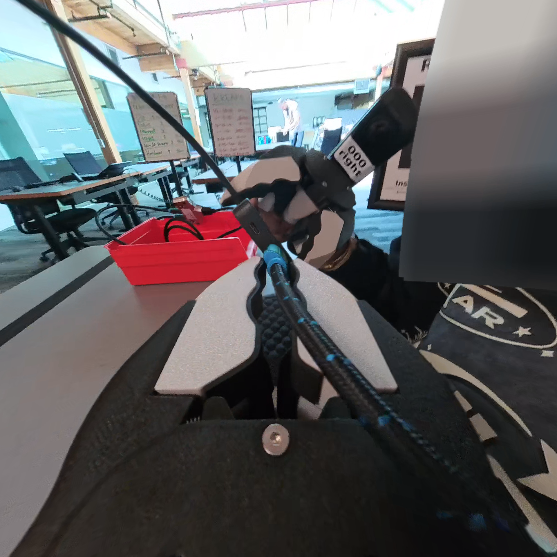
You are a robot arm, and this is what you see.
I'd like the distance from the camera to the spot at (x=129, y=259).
0.49 metres.

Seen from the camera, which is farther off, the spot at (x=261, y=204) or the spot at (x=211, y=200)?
The spot at (x=211, y=200).

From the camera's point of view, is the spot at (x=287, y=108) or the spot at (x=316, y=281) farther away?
The spot at (x=287, y=108).

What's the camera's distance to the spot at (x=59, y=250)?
2.12 metres.

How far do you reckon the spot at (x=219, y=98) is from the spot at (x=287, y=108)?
3.52 metres.

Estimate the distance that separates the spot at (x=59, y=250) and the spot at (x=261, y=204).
2.74 metres.

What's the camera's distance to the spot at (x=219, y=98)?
1.24 metres.

